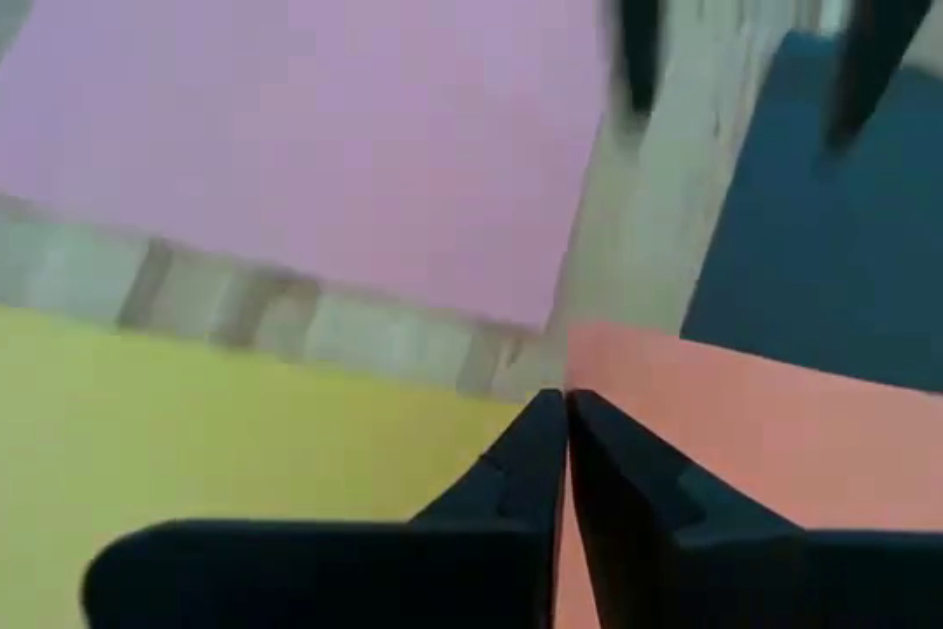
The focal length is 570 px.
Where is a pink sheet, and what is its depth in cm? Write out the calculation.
Pixel: (343, 140)
Edges: (14, 42), (583, 168)
Size in pixels = √((583 - 14)² + (168 - 42)²) = 583 px
Physical size ≈ 31.0 cm
Depth = focal length × physical size / size in pixels = 570 × 31.0 / 583 = 30.3 cm
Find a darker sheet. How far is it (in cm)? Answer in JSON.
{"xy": [886, 271], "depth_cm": 27.1}
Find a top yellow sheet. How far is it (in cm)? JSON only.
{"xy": [124, 430], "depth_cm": 24.8}
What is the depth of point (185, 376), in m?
0.255
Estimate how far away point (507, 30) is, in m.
0.305
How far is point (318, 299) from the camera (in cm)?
26.6
